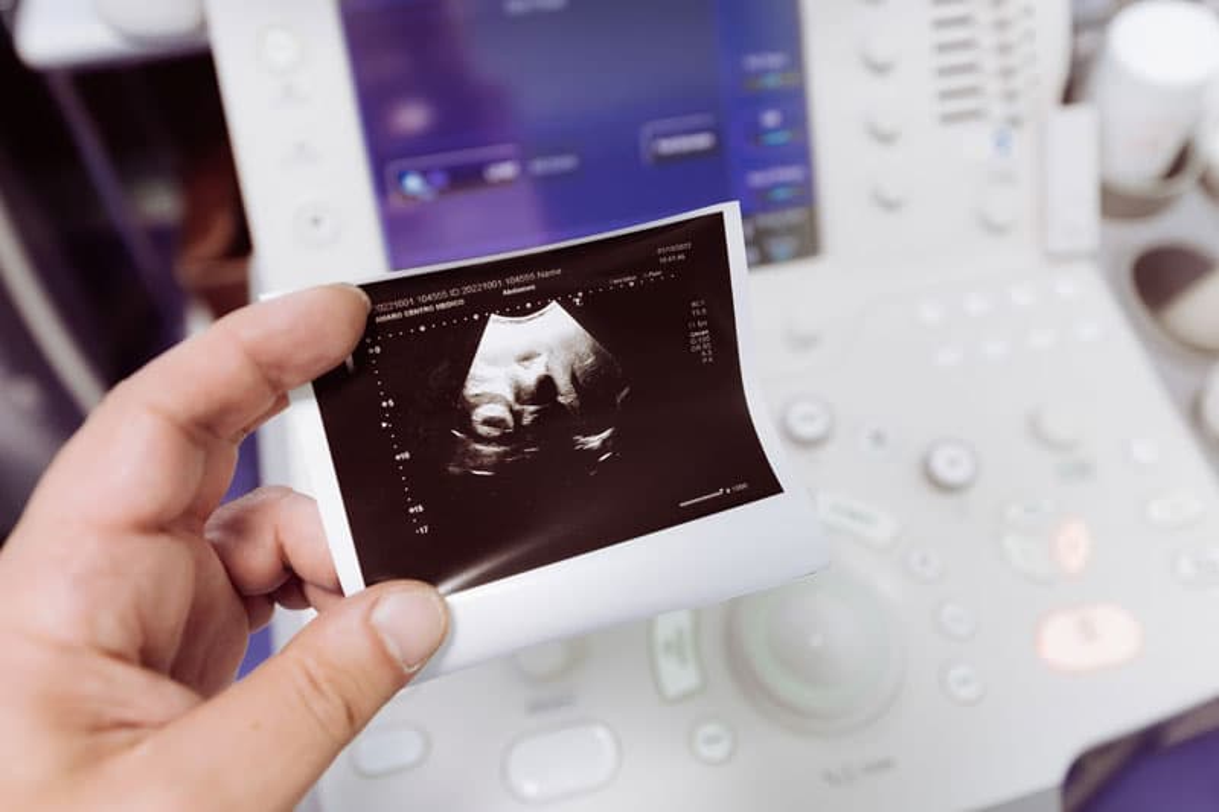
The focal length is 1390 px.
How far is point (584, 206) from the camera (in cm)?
39.4
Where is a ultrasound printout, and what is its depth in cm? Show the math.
Pixel: (543, 406)
Opposite edges: (342, 479), (735, 337)
Size in the image = √((735 - 342)² + (479 - 337)²) = 418 px
Real size ≈ 9.3 cm
Depth = focal length · real size / size in the image = 1390 · 9.3 / 418 = 30.9 cm
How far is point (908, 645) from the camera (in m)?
0.36
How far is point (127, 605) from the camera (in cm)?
28.6
